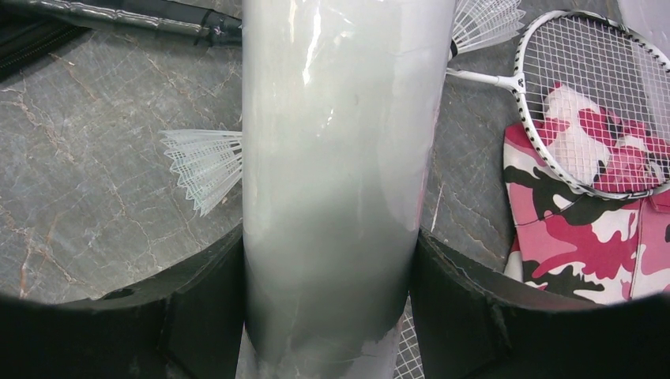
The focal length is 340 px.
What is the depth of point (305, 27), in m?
0.082
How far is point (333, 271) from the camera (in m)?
0.099
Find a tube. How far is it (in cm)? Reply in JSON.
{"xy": [345, 59], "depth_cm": 8.3}
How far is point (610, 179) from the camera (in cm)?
33.3
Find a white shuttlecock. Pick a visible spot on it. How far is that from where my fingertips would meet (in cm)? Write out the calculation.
Where the fingertips would meet: at (329, 229), depth ~ 15.0 cm
White shuttlecock: at (203, 151), depth ~ 26.1 cm
Forward = object depth - fingertip depth = 26.1 - 15.0 = 11.1 cm
Right of the fingertips ~ -9.8 cm
Down from the fingertips ~ -4.6 cm
Distance = sqrt(forward**2 + right**2 + down**2) = sqrt(11.1**2 + (-9.8)**2 + (-4.6)**2) = 15.5 cm
